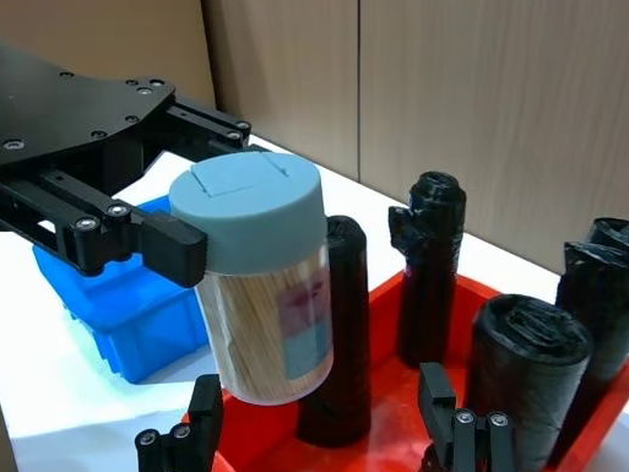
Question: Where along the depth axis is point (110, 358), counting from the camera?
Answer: 39.4 centimetres.

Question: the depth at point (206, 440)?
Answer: 13.9 centimetres.

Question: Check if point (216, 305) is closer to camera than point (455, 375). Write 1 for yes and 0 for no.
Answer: 1

